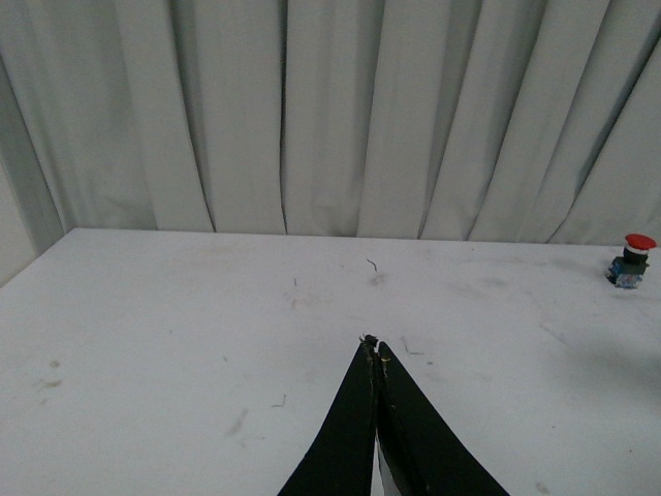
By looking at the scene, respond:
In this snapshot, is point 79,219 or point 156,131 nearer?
point 156,131

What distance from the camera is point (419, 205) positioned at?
0.667 m

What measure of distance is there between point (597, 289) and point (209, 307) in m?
0.563

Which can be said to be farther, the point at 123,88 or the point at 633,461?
the point at 123,88

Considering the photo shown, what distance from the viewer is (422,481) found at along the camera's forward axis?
0.199 feet

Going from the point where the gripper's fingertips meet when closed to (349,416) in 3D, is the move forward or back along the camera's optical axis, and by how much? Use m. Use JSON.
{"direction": "back", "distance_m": 0.029}

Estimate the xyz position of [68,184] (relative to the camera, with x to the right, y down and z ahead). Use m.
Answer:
(-0.420, -0.111, 0.654)

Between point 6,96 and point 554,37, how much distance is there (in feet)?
2.369

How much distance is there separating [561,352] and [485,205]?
264 millimetres

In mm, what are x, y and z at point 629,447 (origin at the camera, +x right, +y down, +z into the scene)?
(283, 184, 387)

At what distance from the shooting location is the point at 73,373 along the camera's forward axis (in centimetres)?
43.6

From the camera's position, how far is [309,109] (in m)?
0.568

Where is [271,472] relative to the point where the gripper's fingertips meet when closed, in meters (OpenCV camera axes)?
(-0.060, 0.166, 0.249)

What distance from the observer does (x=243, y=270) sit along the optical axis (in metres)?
0.619

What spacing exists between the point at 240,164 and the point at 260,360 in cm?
30.3

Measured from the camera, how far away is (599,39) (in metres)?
0.520

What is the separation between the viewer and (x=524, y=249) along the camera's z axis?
0.705 meters

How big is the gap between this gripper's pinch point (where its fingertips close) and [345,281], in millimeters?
502

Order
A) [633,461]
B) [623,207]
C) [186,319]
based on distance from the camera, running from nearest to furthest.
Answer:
[633,461] < [186,319] < [623,207]

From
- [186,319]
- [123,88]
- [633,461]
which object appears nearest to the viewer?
[633,461]

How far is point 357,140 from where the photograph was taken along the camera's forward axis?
0.601m

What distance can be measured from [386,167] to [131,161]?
0.393m

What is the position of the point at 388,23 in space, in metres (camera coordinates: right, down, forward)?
(0.071, -0.283, 0.503)

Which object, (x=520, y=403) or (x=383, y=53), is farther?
(x=383, y=53)

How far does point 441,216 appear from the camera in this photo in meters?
0.685

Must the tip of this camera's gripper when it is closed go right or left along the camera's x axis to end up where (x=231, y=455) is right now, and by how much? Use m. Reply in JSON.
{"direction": "left", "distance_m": 0.097}

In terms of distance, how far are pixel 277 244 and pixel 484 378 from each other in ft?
1.248
